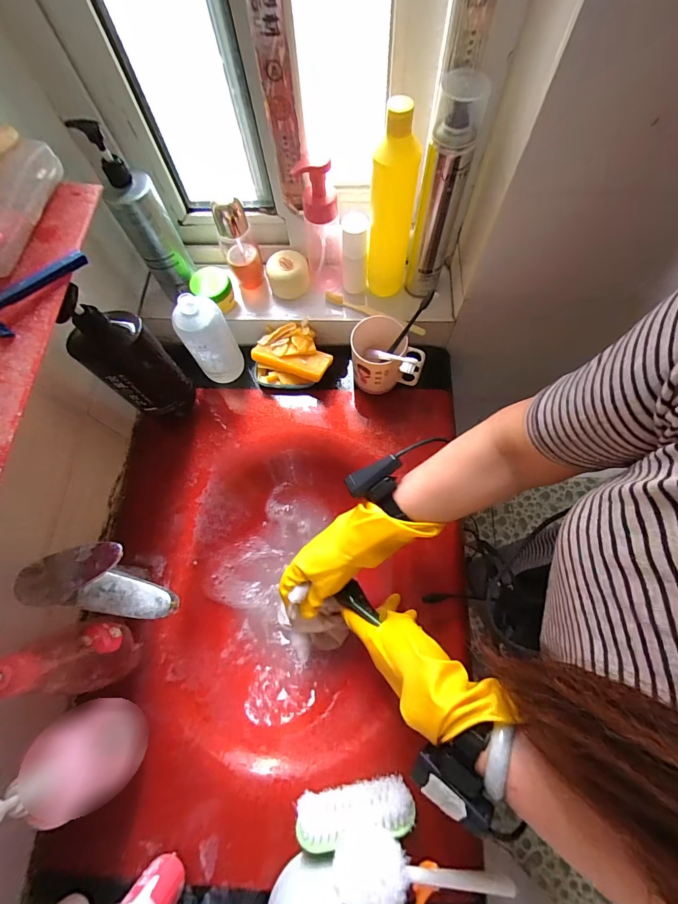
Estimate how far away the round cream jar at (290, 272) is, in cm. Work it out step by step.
Opposite edges: (287, 249), (287, 301)
Physical span across the line of sight ~ 8.3 cm
Apparent span = 301 - 249 = 52 px
Focal length ~ 370 px
Depth = focal length * physical span / apparent span = 370 * 8.3 / 52 = 59.1 cm
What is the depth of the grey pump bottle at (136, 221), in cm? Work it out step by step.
Opposite edges: (81, 119), (176, 302)
Physical span across the line of sight ~ 27.7 cm
Apparent span = sqrt((176 - 81)**2 + (302 - 119)**2) = 206 px
Depth = focal length * physical span / apparent span = 370 * 27.7 / 206 = 49.8 cm
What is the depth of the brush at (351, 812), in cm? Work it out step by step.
Opposite edges: (295, 826), (414, 804)
Physical span across the line of sight ~ 13.4 cm
Apparent span = sqrt((414 - 295)**2 + (826 - 804)**2) = 121 px
Depth = focal length * physical span / apparent span = 370 * 13.4 / 121 = 41.0 cm
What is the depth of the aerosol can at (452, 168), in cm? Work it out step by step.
Opposite edges: (470, 68), (421, 296)
Physical span across the line of sight ~ 30.5 cm
Apparent span = sqrt((470 - 421)**2 + (296 - 68)**2) = 233 px
Depth = focal length * physical span / apparent span = 370 * 30.5 / 233 = 48.4 cm
